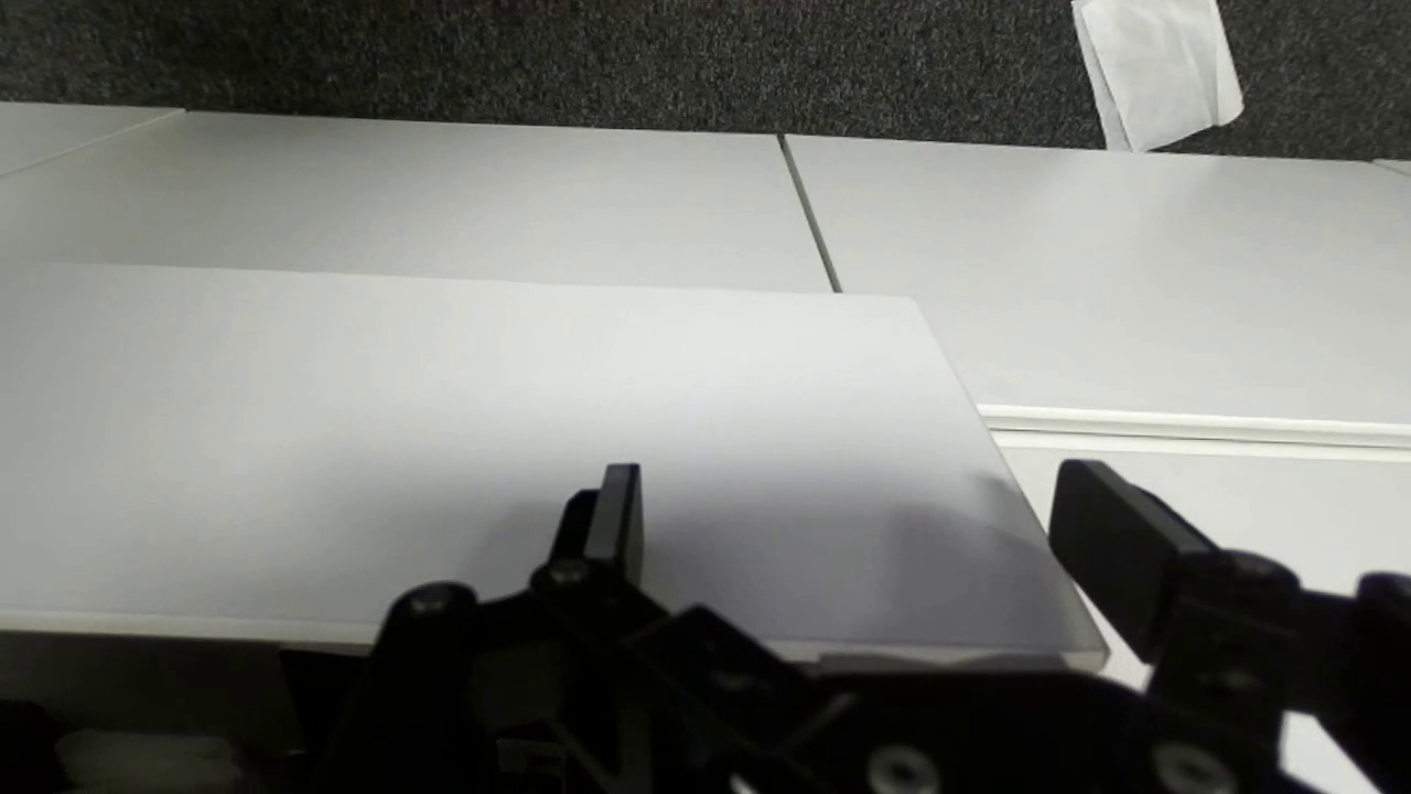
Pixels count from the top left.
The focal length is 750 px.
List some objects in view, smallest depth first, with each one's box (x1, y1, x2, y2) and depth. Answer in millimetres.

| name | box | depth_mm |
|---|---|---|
| white drawer cabinet | [788, 136, 1411, 423] | 454 |
| white drawer cabinet | [0, 112, 830, 292] | 547 |
| white drawer cabinet | [0, 103, 182, 176] | 669 |
| white paper sheet | [1074, 0, 1243, 151] | 847 |

